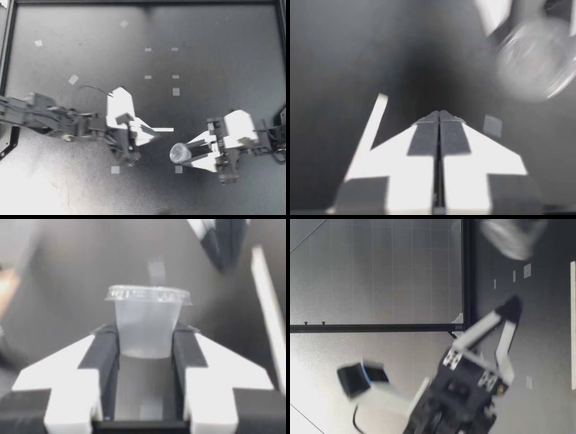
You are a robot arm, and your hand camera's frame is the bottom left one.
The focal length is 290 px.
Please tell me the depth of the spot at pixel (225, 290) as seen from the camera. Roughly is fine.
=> 28 centimetres
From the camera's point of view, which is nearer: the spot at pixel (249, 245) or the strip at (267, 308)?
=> The strip at (267, 308)
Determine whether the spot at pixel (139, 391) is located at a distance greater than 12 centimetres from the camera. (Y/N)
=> Y
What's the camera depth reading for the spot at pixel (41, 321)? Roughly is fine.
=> 33 centimetres
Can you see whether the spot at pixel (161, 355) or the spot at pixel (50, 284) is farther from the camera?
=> The spot at pixel (50, 284)
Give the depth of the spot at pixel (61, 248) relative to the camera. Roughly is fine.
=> 44 centimetres
